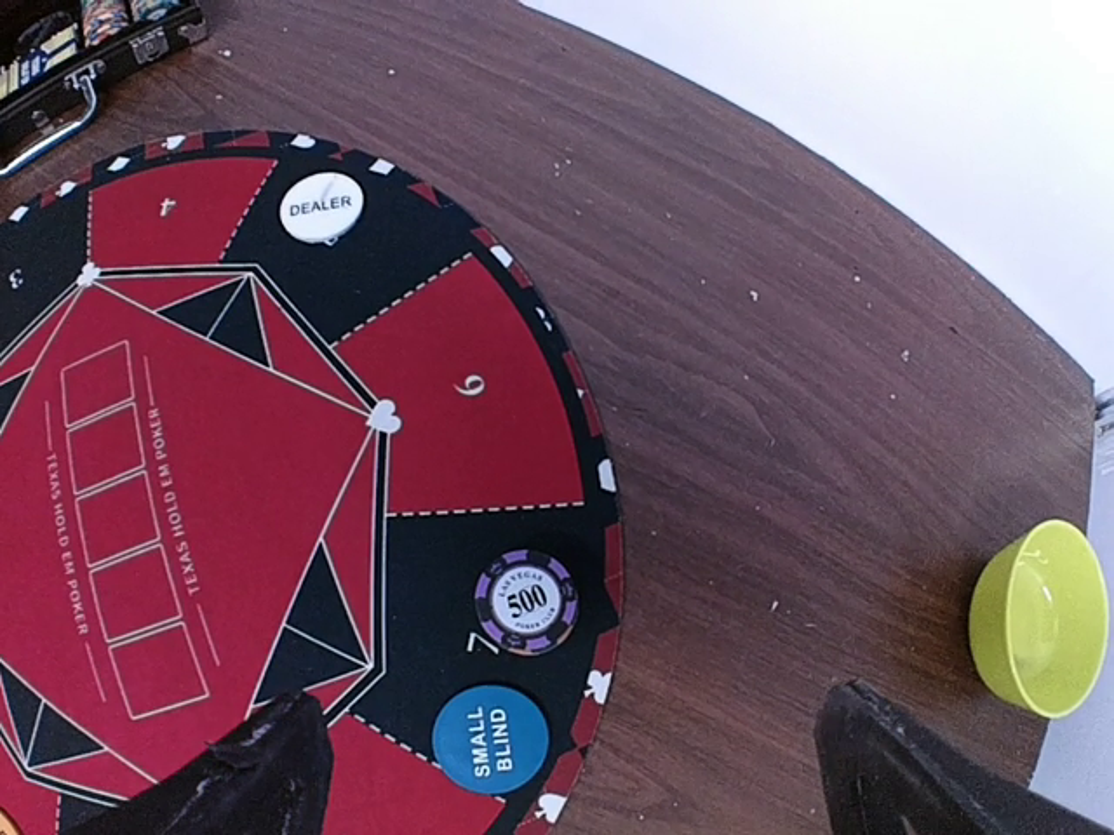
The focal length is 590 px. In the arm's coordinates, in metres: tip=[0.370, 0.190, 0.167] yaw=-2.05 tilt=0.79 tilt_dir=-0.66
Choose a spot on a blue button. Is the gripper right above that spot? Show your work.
Blue button: at (489, 731)
Where the gripper would land: (508, 673)
Offset right in the image ~ -0.008 m
Offset up in the image ~ -0.026 m
Image right, in the arm's axes = (cos(yaw), sin(yaw)) = (cos(-2.05), sin(-2.05)) = (-0.461, -0.887)
Image up, in the arm's axes = (-sin(yaw), cos(yaw)) = (0.887, -0.461)
Move = offset right * image right + offset up * image up = -0.008 * (-0.461, -0.887) + (-0.026) * (0.887, -0.461) = (-0.019, 0.019) m
Goal = tip + move = (0.370, 0.190) + (-0.019, 0.019) = (0.351, 0.209) m
Distance to move = sqrt((-0.019)**2 + 0.019**2) = 0.027 m
Lined up (within 0.02 m)? 0.027 >= 0.02, so no
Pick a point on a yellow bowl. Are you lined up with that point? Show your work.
Yellow bowl: at (1038, 607)
Where the gripper would land: (508, 673)
Offset right in the image ~ 0.325 m
Offset up in the image ~ 0.000 m
Image right, in the arm's axes = (cos(yaw), sin(yaw)) = (cos(-2.05), sin(-2.05)) = (-0.461, -0.887)
Image up, in the arm's axes = (-sin(yaw), cos(yaw)) = (0.887, -0.461)
Move = offset right * image right + offset up * image up = 0.325 * (-0.461, -0.887) + 0.000 * (0.887, -0.461) = (-0.150, -0.288) m
Goal = tip + move = (0.370, 0.190) + (-0.150, -0.288) = (0.220, -0.098) m
Distance to move = sqrt((-0.150)**2 + (-0.288)**2) = 0.325 m
Lined up (within 0.02 m)? 0.325 >= 0.02, so no
